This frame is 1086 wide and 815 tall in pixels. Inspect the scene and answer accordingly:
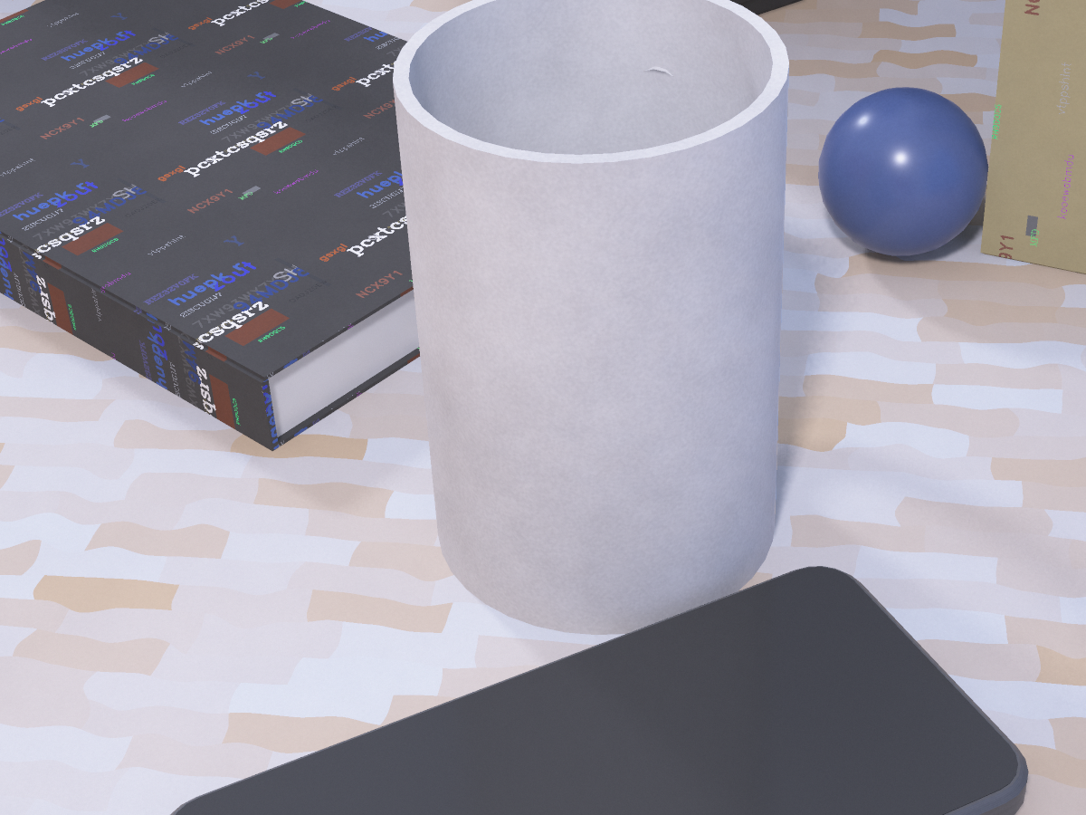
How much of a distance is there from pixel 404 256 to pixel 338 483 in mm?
67

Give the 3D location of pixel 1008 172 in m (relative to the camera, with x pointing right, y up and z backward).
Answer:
(0.117, 0.059, -0.509)

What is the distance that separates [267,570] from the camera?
1.441ft

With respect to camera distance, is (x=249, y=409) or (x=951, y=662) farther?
(x=249, y=409)

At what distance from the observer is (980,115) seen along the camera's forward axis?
0.585 m

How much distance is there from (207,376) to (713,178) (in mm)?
163

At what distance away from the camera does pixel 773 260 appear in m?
0.389

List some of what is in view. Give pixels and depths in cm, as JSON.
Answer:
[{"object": "ball", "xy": [902, 171], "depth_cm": 49.8}]

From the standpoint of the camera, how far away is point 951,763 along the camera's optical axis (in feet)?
1.230

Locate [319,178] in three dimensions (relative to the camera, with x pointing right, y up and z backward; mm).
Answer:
(-59, 60, -531)

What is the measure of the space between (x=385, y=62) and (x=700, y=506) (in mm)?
227

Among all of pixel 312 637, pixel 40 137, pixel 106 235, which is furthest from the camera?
pixel 40 137

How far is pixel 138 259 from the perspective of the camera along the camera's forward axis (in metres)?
0.504

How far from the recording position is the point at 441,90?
0.403 m

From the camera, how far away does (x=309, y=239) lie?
0.507 metres

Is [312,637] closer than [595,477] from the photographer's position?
No

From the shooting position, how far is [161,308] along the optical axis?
48.6 cm

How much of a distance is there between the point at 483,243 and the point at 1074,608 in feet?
0.487
